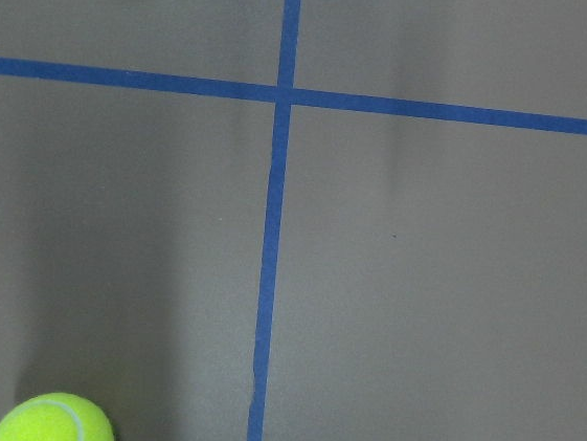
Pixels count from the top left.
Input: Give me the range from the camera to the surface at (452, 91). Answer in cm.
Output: Approximately 31.0 centimetres.
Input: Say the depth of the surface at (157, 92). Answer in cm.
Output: Approximately 30.0 centimetres.
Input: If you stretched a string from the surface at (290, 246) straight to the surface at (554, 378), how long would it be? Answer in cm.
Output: Approximately 20.8 centimetres.
